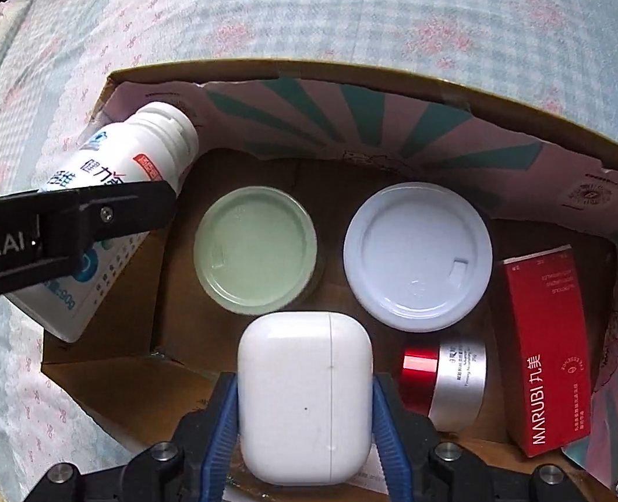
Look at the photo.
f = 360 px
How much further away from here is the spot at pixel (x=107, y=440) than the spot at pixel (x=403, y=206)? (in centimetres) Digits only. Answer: 8.5
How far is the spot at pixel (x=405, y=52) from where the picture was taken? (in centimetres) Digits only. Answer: 22.3
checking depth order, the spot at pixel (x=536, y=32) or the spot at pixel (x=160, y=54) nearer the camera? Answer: spot at pixel (x=536, y=32)
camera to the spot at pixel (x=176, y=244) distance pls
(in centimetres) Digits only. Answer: 24.4
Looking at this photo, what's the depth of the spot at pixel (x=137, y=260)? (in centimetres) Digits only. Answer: 21.4
